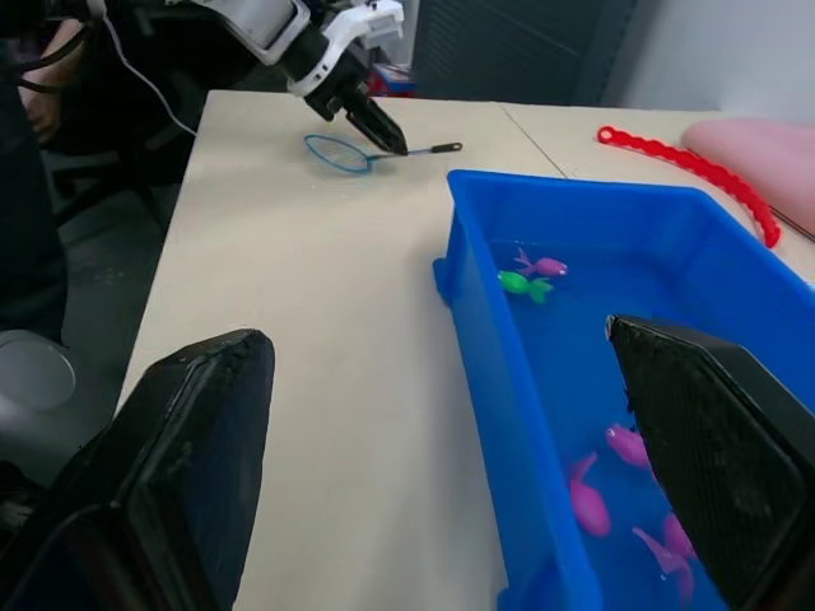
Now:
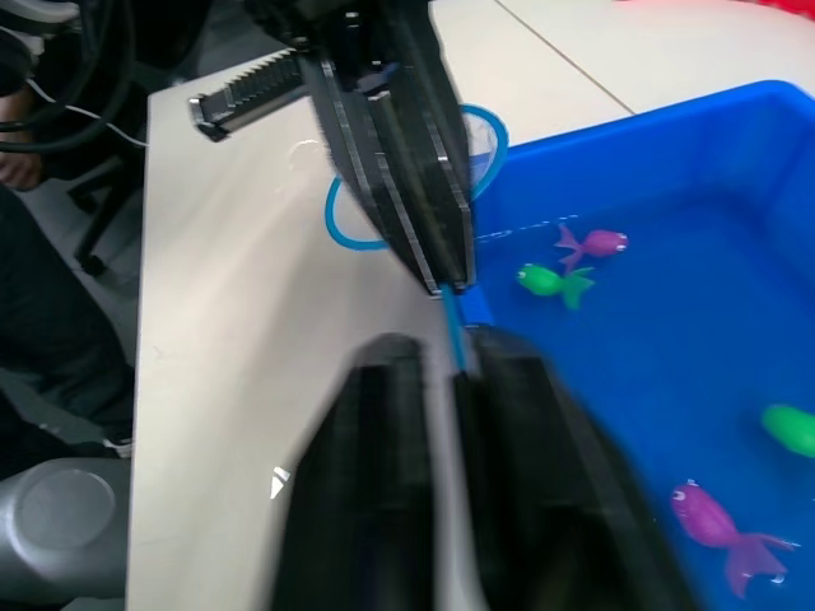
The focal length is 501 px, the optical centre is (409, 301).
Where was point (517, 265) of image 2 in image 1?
[500, 269]
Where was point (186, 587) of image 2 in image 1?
hidden
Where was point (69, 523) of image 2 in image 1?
[28, 387]
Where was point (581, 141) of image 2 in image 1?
[566, 192]
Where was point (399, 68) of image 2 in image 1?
moved
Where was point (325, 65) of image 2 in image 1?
moved
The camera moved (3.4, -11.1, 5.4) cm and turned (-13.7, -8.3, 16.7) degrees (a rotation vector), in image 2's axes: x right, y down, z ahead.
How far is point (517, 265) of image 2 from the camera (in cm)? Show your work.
Same point in image 1: (500, 269)
Lens distortion: small
With the camera's turn undone = (500, 269) rotated by (13.7, 8.3, -16.7) degrees = (551, 103)
Shift in y = 103 − 265 = -162 px
Pixels from centre = 103 − 301 = -198 px
Depth = (focal length × move down − pixels from centre × move ahead) ÷ shift = (501 × (-11.1) − (-198) × 5.4) ÷ (-162) = (-5561.1 − (-1069.2)) ÷ (-162) = -4491.9 ÷ (-162) = 27.7 cm
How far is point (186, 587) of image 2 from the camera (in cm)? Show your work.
Same point in image 1: hidden, so can't triangulate
Depth ≈ 22.8 cm
